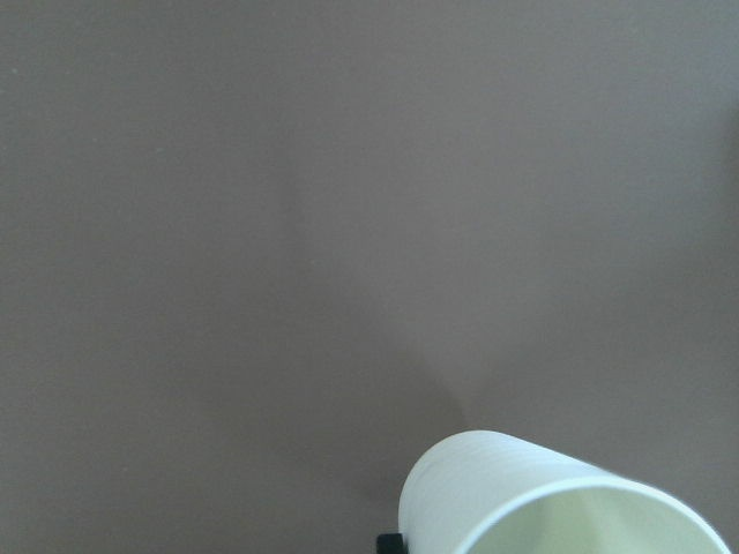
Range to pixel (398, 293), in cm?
~23 centimetres.
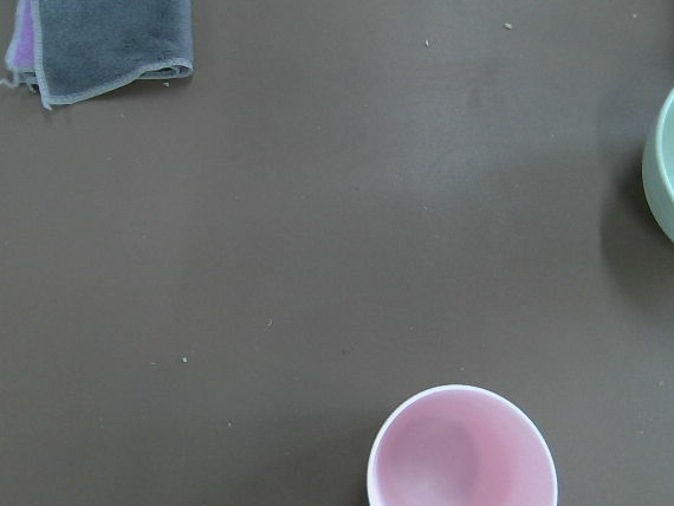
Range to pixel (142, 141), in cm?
~36 centimetres.
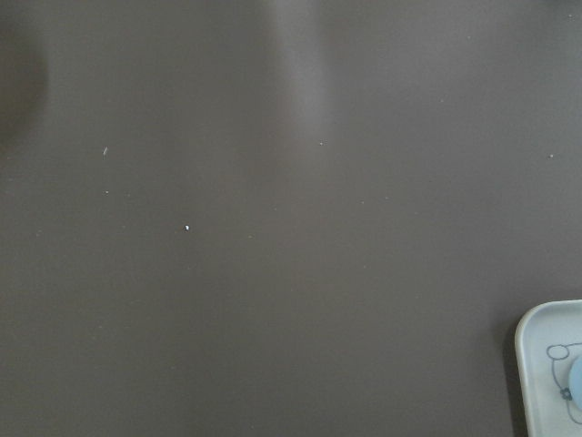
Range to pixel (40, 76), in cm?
~38 centimetres.
